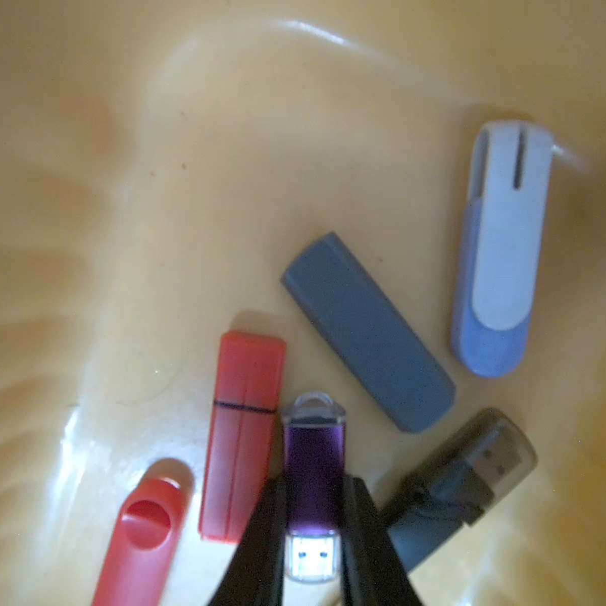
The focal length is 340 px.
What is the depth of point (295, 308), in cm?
9.3
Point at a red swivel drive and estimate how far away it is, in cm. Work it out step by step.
Pixel: (141, 550)
Endpoints: (112, 537), (173, 555)
Span in the image = √((173 − 112)² + (555 − 537)²) = 64 px
Physical span ≈ 1.7 cm
Depth = focal length × physical span / span in the image = 340 × 1.7 / 64 = 9.0 cm
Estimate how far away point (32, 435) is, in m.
0.090
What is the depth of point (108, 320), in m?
0.091
